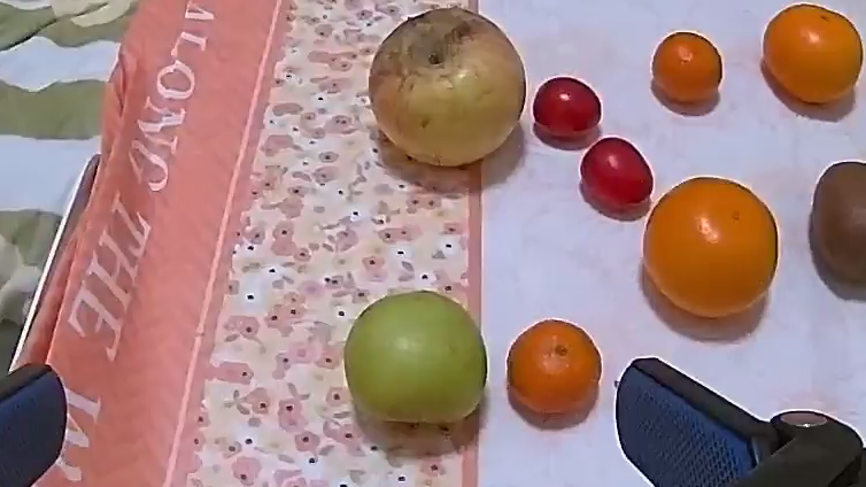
Can you confirm whether the small tangerine is wider than 7 centimetres? True or false?
=> False
where is the yellowish apple @ (448, 89) relative to the small tangerine @ (555, 366) in camera left/right, up/down, forward/back terms? No need to be exact.
=> 3 centimetres left, 11 centimetres up, 6 centimetres forward
